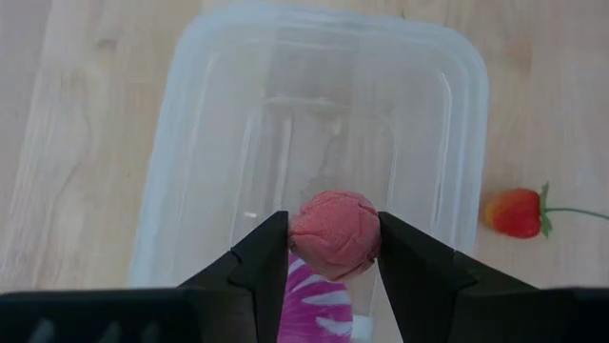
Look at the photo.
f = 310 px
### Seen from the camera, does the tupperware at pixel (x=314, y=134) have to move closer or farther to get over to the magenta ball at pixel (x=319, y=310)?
closer

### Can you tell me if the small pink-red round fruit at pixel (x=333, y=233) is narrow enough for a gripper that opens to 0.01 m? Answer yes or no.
no

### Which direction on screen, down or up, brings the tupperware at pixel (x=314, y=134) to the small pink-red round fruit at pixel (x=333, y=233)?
down

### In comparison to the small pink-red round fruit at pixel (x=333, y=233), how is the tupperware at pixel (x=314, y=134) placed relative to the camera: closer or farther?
farther

